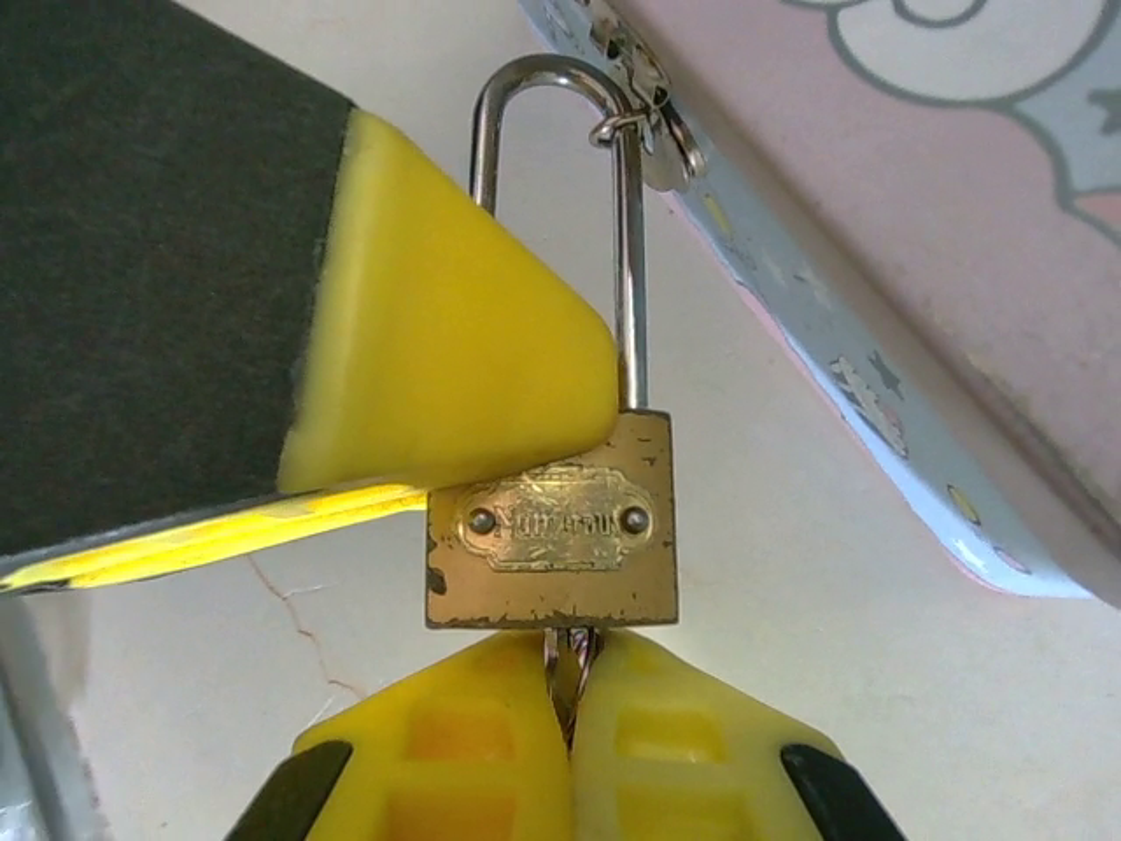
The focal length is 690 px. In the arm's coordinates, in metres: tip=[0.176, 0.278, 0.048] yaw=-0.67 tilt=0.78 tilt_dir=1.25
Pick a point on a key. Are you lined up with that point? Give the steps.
Key: pixel (564, 670)
Where the gripper would land if lowered straight down: (629, 649)
Gap right in the image ≈ 0.004 m
Gap up in the image ≈ 0.001 m
Image right, in the arm's axes = (cos(yaw), sin(yaw)) = (cos(-0.67), sin(-0.67)) = (0.784, -0.621)
Image up, in the arm's axes = (-sin(yaw), cos(yaw)) = (0.621, 0.784)
Move = gap right * image right + gap up * image up = 0.004 * (0.784, -0.621) + 0.001 * (0.621, 0.784) = (0.004, -0.002) m
New position = tip + move = (0.176, 0.278) + (0.004, -0.002) = (0.180, 0.276) m
Distance to move = sqrt(0.004^2 + (-0.002)^2) = 0.004 m
Lined up (within 0.02 m)? 0.004 < 0.02, so yes
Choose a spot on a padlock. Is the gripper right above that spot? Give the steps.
Padlock: pixel (552, 522)
Where the gripper would land if lowered straight down: (629, 649)
Gap right in the image ≈ 0.006 m, ignoring height (the point only appears left of the landing spot because of the viewpoint)
Gap up in the image ≈ 0.017 m
Image right, in the arm's axes = (cos(yaw), sin(yaw)) = (cos(-0.67), sin(-0.67)) = (0.784, -0.621)
Image up, in the arm's axes = (-sin(yaw), cos(yaw)) = (0.621, 0.784)
Move = gap right * image right + gap up * image up = 0.006 * (0.784, -0.621) + 0.017 * (0.621, 0.784) = (0.015, 0.010) m
New position = tip + move = (0.176, 0.278) + (0.015, 0.010) = (0.191, 0.288) m
Distance to move = sqrt(0.015^2 + 0.010^2) = 0.018 m
Lined up (within 0.02 m)? 0.018 < 0.02, so yes
